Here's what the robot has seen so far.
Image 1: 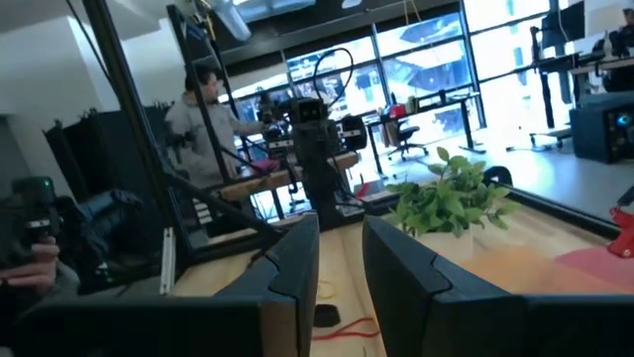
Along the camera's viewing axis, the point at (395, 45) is 13.1 feet out.
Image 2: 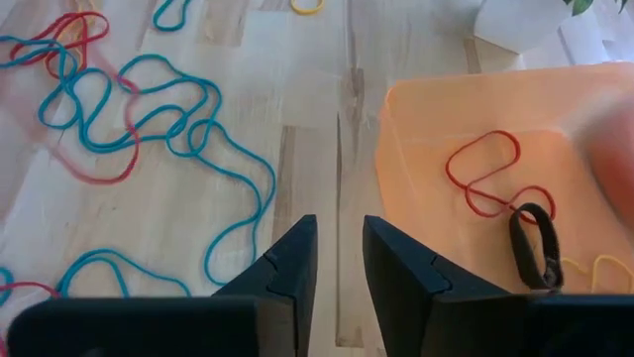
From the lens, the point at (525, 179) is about 0.8 feet away.
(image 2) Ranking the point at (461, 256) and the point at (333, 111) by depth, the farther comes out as the point at (333, 111).
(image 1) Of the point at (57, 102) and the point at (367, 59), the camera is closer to the point at (57, 102).
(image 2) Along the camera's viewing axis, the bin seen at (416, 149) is 0.8 feet out.
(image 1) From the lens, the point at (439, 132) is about 13.5 feet away.
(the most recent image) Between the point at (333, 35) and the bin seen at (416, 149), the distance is 0.4 feet.
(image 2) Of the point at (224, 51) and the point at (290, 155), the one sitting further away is the point at (224, 51).
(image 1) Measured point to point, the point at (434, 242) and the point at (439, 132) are 13.1 feet apart.
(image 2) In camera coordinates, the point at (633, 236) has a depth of 0.8 feet.
